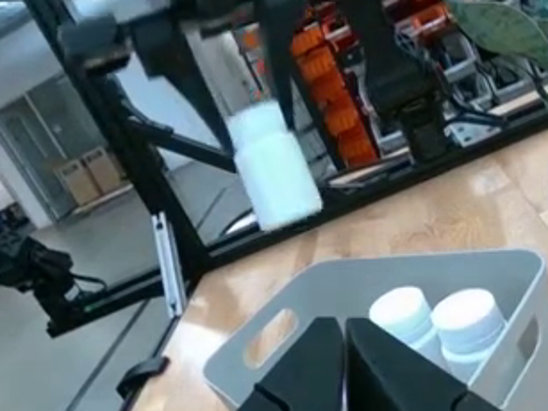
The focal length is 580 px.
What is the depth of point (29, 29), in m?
4.693
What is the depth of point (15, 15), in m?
4.647
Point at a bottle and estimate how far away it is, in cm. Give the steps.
Pixel: (466, 315)
Edge pixels: (442, 347), (502, 317)
Size in the image = sqrt((502 - 442)^2 + (347 - 317)^2) = 67 px
True size ≈ 3.6 cm
Distance from the camera = focal length * true size / size in the image = 580 * 3.6 / 67 = 31.2 cm
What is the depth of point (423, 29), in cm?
263.2
